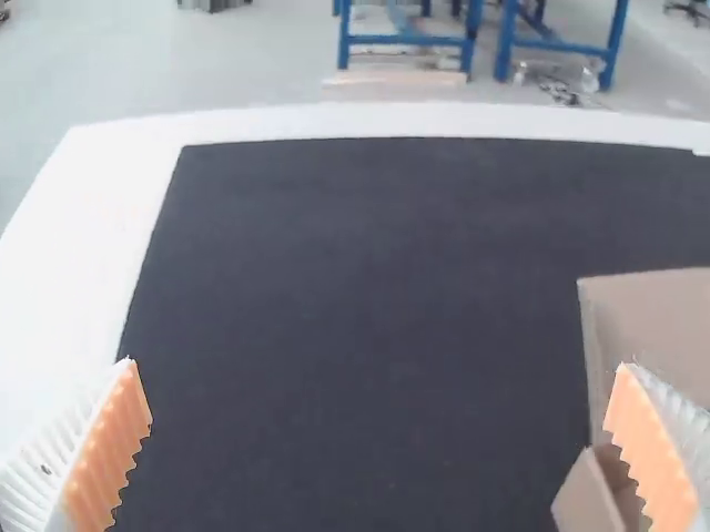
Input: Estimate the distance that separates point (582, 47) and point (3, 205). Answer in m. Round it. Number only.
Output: 3.4
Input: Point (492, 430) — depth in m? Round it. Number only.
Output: 0.5
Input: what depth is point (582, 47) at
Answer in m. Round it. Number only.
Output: 3.4
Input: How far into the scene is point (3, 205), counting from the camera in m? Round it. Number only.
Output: 2.3
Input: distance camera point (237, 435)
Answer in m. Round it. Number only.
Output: 0.5
